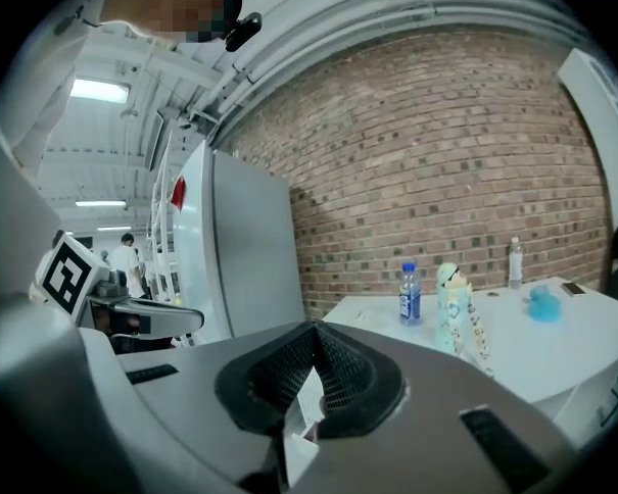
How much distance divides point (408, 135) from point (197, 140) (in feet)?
7.189

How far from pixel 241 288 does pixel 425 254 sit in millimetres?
832

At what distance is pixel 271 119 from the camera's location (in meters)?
1.087

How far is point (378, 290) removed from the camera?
0.752 m

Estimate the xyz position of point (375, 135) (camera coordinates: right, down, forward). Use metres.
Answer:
(0.352, -0.602, 0.686)

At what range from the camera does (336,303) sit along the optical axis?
889mm

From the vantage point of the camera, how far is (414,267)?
0.433 m

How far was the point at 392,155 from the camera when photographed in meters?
0.655

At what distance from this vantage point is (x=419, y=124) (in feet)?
1.817

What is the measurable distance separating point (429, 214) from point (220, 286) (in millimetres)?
935

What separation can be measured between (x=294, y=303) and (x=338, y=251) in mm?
397

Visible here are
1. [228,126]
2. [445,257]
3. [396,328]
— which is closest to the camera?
[396,328]

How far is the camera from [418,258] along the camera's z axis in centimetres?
63.8

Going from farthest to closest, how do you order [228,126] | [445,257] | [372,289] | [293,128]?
[228,126], [293,128], [372,289], [445,257]

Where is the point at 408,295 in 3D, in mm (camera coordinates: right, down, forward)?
(309, 152, 422)

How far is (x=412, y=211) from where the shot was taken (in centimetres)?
63.8

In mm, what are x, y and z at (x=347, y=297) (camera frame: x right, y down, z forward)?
(215, 282, 823)

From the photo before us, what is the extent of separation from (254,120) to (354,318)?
1771 millimetres

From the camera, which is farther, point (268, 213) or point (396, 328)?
point (268, 213)

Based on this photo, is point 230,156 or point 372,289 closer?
point 230,156

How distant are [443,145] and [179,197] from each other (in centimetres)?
127.3

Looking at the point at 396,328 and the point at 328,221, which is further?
the point at 328,221

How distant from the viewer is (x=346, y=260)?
2.750 feet
